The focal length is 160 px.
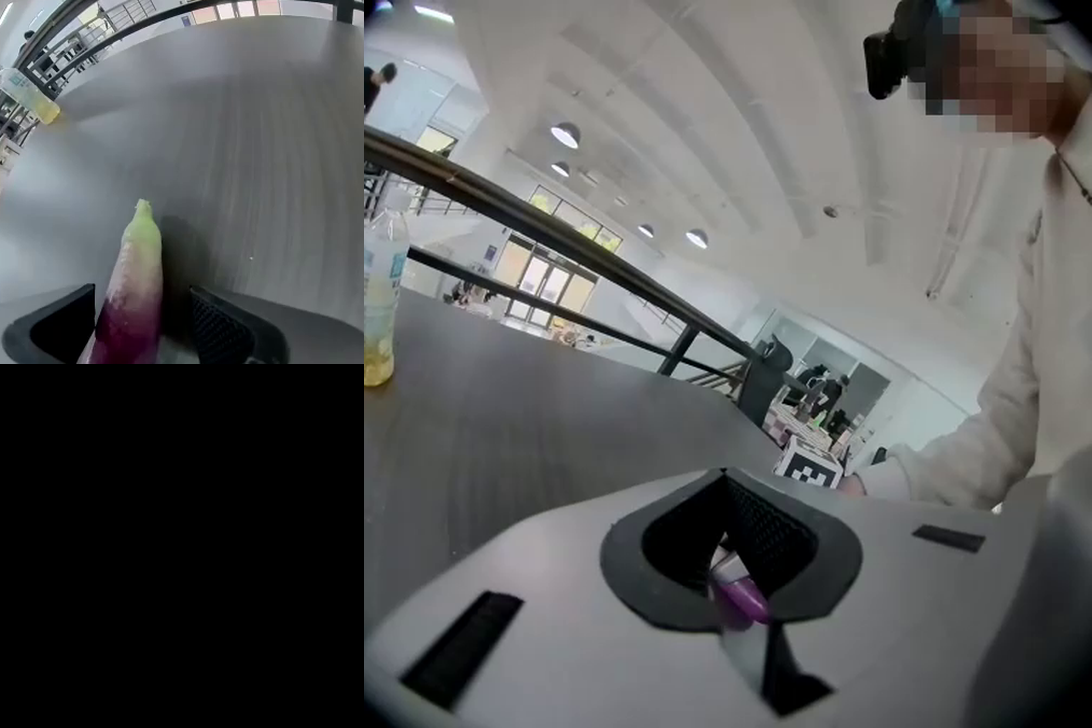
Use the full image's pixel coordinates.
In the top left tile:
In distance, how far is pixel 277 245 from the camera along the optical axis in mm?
99

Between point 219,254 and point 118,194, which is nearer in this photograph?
point 219,254

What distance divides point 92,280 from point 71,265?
0.035 metres

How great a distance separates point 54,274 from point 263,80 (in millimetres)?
331

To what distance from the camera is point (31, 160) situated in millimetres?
279

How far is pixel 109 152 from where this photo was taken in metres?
0.192

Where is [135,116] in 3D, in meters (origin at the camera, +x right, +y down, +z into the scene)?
(-0.061, -0.091, 0.213)

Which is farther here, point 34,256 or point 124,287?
point 34,256

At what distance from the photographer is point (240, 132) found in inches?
5.98

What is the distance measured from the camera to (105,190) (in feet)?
0.525

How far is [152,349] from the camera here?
0.058 m

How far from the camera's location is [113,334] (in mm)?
54

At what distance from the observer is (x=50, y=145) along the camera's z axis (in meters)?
0.272

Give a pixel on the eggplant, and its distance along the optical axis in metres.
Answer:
(122, 327), 0.057 metres

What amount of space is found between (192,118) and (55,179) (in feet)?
0.712

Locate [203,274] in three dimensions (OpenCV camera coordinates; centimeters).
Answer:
(1.7, 6.1, 10.0)

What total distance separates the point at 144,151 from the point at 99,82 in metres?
0.318

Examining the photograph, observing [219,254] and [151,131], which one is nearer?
[219,254]
